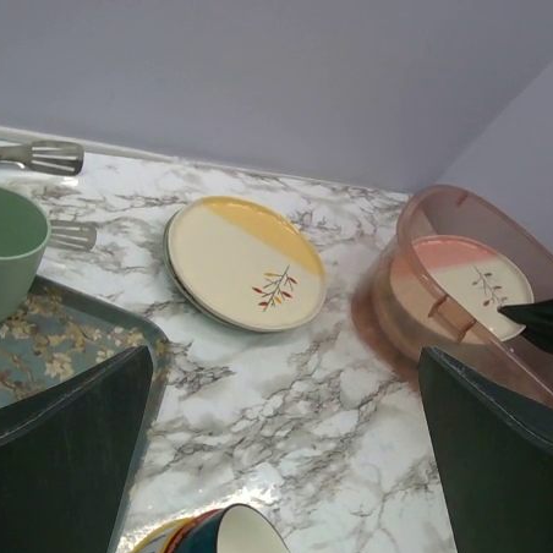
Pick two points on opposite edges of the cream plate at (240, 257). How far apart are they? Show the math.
True size ≈ 20.6 cm
Edges: (169, 226), (321, 302)
Size in the image = √((321 - 169)² + (302 - 226)²) = 170 px
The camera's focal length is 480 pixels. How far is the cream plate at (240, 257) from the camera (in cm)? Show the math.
Distance = focal length × true size / size in the image = 480 × 20.6 / 170 = 58.2 cm
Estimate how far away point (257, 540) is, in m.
0.337
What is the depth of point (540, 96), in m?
0.842
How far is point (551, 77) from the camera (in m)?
0.825
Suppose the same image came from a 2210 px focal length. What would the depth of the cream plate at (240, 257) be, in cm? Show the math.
Distance = focal length × true size / size in the image = 2210 × 20.6 / 170 = 267.8 cm
